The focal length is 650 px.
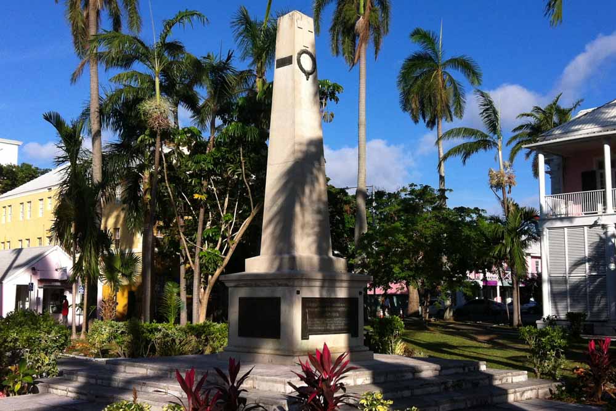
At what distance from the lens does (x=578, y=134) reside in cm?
2908

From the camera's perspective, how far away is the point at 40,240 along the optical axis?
146 feet

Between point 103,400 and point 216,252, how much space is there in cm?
1491

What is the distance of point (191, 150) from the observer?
87.9ft

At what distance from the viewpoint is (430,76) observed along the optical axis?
3772cm

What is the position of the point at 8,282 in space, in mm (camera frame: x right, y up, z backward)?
(-15253, -3927, -33188)

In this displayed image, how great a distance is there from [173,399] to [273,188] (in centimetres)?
463

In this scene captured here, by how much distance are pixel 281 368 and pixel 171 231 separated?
19.4m

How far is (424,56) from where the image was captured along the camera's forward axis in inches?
1496

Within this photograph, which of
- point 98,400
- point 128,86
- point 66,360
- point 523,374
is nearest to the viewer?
point 98,400

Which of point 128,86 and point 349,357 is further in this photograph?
point 128,86

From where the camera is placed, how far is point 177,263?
36625 millimetres

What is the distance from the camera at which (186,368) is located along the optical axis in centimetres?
1180

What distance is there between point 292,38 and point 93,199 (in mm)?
11965

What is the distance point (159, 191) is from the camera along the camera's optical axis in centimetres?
2741

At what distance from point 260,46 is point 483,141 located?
52.9ft

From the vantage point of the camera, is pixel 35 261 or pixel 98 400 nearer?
pixel 98 400

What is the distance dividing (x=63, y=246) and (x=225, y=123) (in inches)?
343

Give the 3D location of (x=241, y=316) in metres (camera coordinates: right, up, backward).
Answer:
(-1.29, -2.14, -12.54)

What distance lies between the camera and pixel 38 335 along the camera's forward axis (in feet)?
44.0

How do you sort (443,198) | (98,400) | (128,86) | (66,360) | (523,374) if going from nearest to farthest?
(98,400)
(523,374)
(66,360)
(128,86)
(443,198)

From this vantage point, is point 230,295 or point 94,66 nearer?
point 230,295

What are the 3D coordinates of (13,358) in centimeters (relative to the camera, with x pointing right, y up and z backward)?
(-595, -308, -1313)
